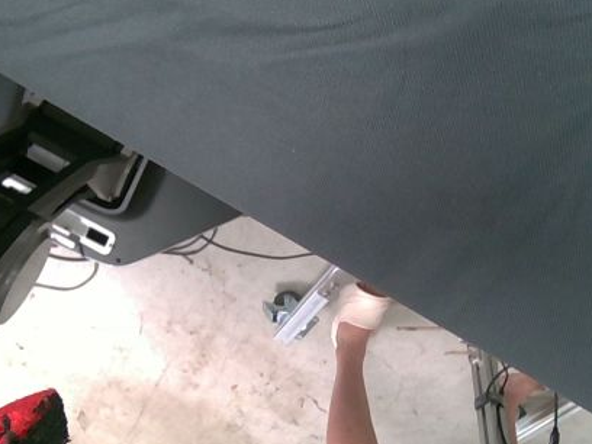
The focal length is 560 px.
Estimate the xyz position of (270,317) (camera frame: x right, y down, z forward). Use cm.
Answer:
(-6.8, 25.2, 146.6)

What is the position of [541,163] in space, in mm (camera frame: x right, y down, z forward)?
(94, -22, 218)

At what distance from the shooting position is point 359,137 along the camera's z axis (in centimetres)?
22.2

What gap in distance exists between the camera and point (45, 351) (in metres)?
1.797

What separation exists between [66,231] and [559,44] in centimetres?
96.0

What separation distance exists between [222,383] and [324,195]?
1.627 m

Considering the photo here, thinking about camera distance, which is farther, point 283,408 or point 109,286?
point 283,408

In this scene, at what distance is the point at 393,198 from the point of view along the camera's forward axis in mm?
234

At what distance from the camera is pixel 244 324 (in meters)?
1.586

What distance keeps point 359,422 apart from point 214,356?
612 millimetres

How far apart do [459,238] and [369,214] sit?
40 mm

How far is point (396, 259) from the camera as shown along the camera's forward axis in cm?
25.0

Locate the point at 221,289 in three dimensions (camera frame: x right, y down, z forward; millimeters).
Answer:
(-206, 186, 1526)

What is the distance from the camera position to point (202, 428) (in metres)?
1.922

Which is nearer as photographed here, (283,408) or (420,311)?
(420,311)

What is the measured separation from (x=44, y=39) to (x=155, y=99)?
46 millimetres

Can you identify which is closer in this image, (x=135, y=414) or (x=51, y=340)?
(x=51, y=340)

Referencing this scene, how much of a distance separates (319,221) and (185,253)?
4.163 feet

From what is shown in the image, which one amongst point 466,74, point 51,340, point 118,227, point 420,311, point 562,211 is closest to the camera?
point 466,74

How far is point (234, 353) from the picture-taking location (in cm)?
166.3

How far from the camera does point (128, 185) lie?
0.918 m

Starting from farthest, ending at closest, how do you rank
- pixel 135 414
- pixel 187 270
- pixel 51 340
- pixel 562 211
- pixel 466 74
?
pixel 135 414, pixel 51 340, pixel 187 270, pixel 562 211, pixel 466 74

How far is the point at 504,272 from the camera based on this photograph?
0.806ft
